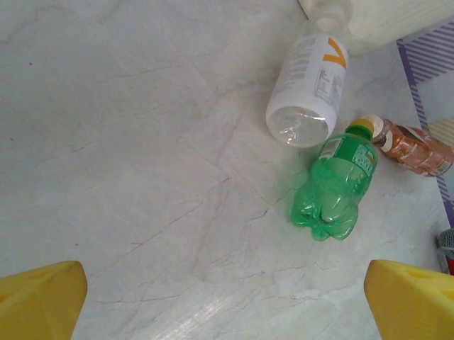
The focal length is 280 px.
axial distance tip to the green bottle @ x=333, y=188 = 159 mm
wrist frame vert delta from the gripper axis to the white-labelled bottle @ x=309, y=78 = Up 38 mm
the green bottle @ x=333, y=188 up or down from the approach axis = Down
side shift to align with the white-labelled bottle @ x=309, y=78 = Right 78 mm
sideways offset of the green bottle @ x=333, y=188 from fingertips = Right 104 mm
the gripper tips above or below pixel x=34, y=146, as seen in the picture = Below
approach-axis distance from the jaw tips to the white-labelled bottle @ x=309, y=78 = 193 mm
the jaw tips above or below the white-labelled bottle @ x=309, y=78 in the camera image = Below
